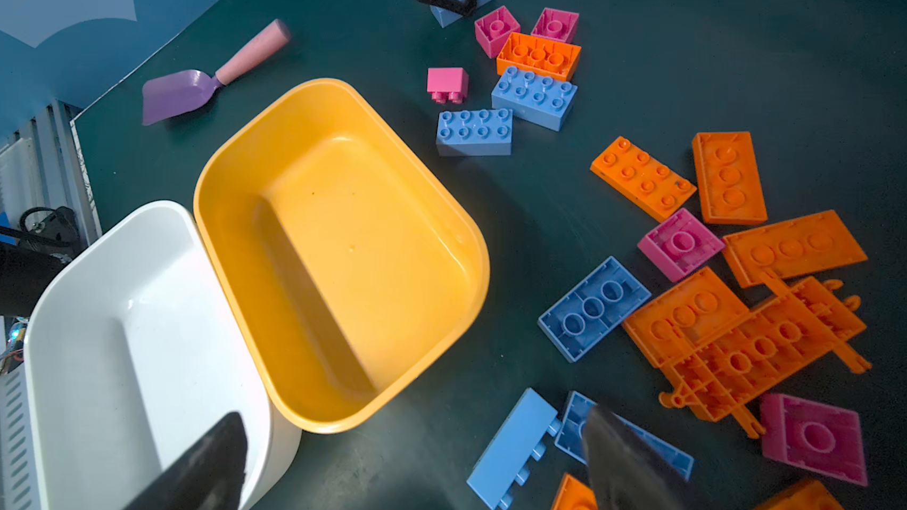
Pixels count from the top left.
To reach the small light-blue brick @ <541, 97>, which vertical direction in the picture must the blue brick @ <608, 295> travel?
=> up
What is the camera-frame offset (left/right, up/down, forward/back) of the blue brick @ <608, 295> relative to the orange brick @ <636, 175>?
=> left 1.5 inches, down 3.1 inches, back 1.1 inches
Which way, right or left, must a person slide the small light-blue brick @ <541, 97> in this image to put it in line with the gripper?
=> left
